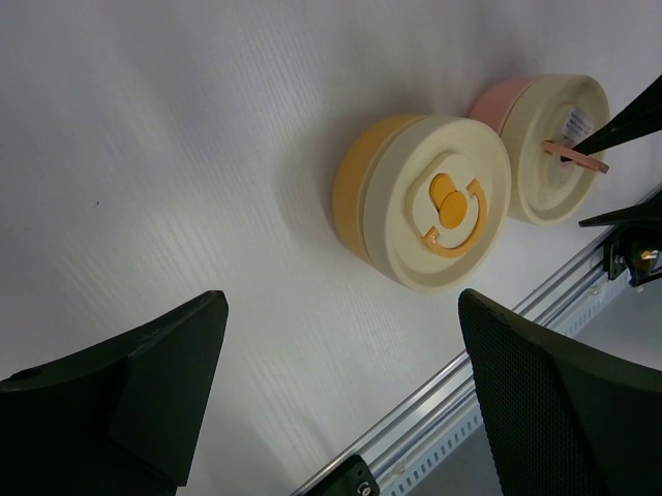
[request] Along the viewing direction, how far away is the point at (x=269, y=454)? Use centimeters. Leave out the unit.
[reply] 33.2
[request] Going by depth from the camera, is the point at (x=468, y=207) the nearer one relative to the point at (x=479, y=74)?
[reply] yes
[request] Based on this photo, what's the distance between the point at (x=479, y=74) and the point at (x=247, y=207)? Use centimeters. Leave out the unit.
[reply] 21.5
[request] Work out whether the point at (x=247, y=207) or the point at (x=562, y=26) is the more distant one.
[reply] point at (x=562, y=26)
